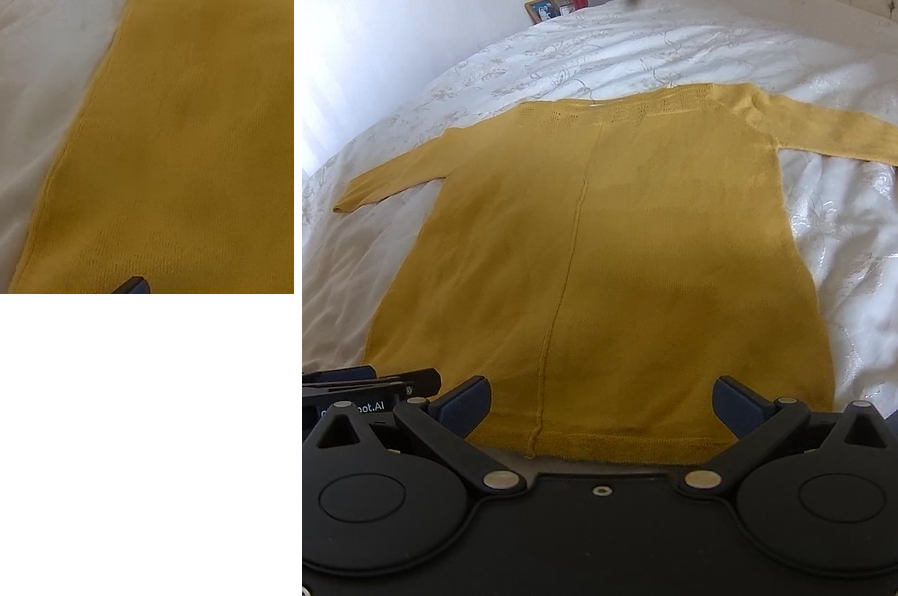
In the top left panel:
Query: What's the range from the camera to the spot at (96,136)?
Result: 8.7 inches
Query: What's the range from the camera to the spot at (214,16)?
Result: 11.0 inches
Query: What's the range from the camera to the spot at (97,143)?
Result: 8.6 inches
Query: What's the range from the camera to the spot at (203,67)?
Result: 9.9 inches
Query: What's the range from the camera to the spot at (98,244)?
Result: 7.4 inches
